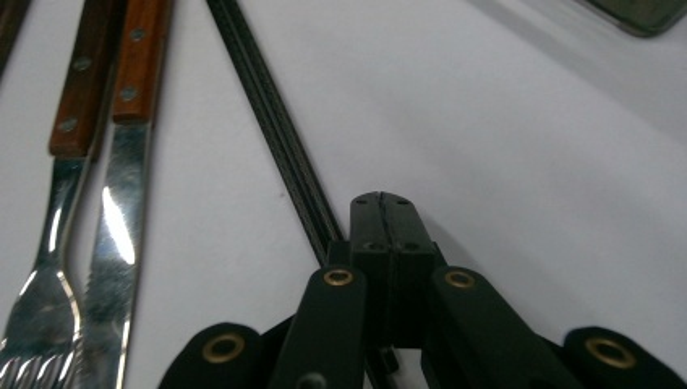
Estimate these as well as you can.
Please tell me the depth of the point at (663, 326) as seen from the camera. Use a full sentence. The point at (663, 326) is at a depth of 0.094 m.
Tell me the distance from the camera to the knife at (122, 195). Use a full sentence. The camera's distance to the knife at (122, 195) comes out to 0.118 m.
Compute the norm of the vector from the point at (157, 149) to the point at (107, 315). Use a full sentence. The point at (157, 149) and the point at (107, 315) are 0.057 m apart.
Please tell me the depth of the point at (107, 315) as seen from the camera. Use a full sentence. From the lens, the point at (107, 315) is about 0.105 m away.
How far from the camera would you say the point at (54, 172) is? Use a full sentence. By my estimate, the point at (54, 172) is 0.122 m from the camera.
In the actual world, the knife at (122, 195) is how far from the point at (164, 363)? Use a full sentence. The point at (164, 363) lies at a distance from the knife at (122, 195) of about 0.057 m.
